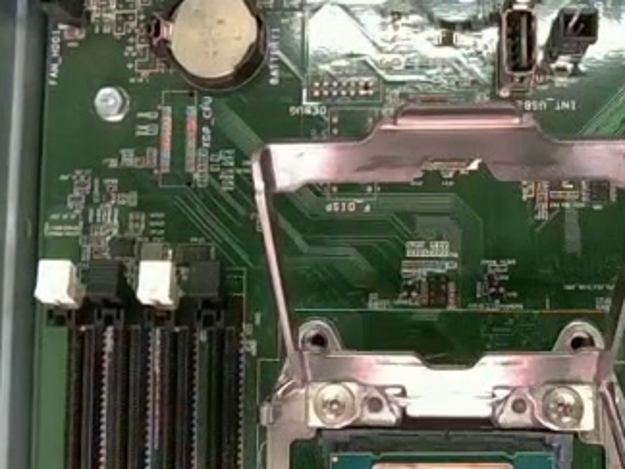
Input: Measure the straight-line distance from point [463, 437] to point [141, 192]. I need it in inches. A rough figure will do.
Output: roughly 3 inches
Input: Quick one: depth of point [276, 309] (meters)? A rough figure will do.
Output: Its depth is about 0.17 meters.
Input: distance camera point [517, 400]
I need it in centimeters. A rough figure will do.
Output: It's roughly 15 centimeters from the lens.
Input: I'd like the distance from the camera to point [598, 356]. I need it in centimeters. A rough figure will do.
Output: Depth: 15 centimeters.
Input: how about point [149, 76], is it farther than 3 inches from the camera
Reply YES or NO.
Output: YES
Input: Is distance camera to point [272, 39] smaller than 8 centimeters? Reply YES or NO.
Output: NO
